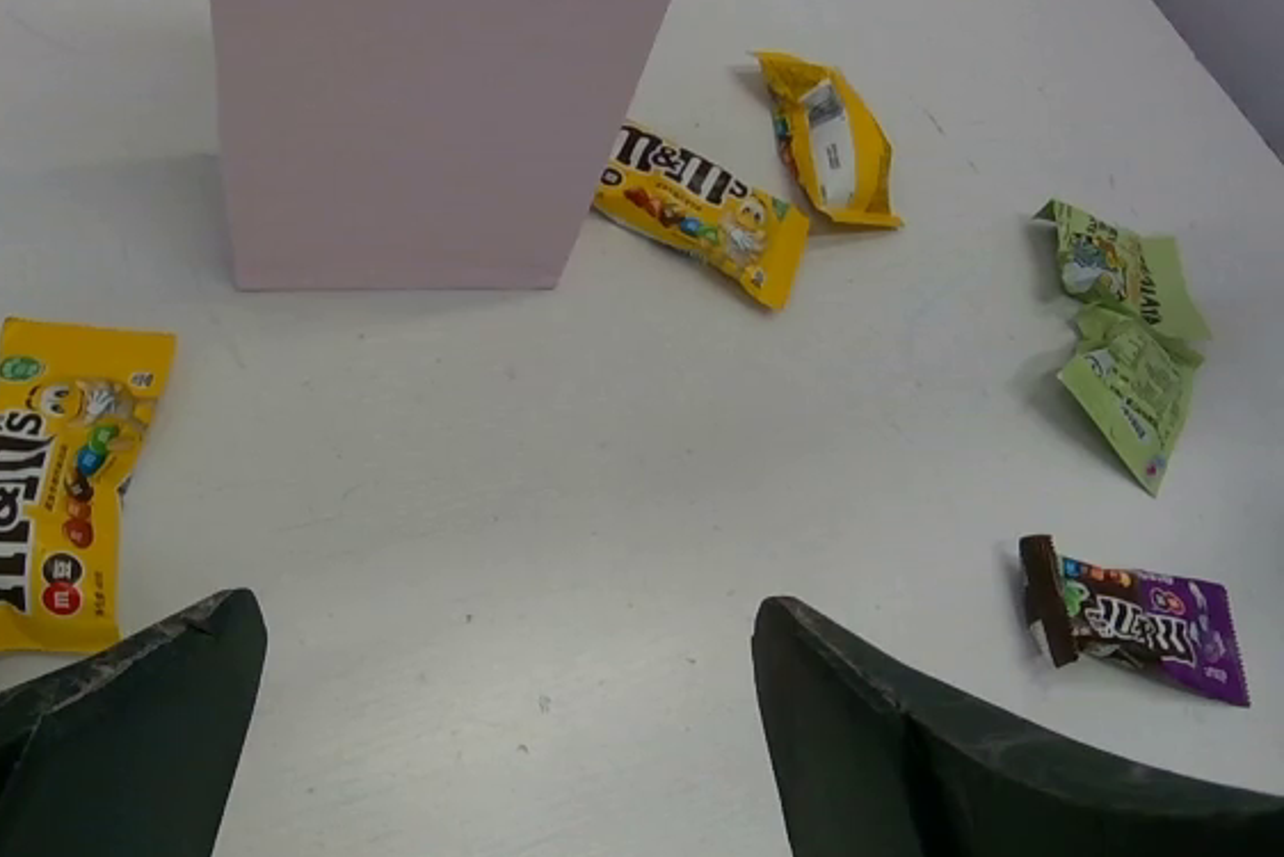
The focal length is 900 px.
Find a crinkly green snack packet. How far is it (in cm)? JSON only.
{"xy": [1118, 270], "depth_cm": 51.3}
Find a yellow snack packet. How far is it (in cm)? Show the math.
Location: (835, 145)
Edge pixels: (783, 151), (878, 127)
Size in pixels = sqrt((878 - 783)^2 + (151 - 127)^2) = 98 px
True size ≈ 5.1 cm
Depth = focal length * true size / size in pixels = 900 * 5.1 / 98 = 46.8 cm
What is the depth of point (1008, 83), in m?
0.59
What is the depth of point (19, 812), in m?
0.08
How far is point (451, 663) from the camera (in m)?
0.35
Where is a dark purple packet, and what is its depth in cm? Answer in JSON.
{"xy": [1143, 620], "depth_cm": 41.2}
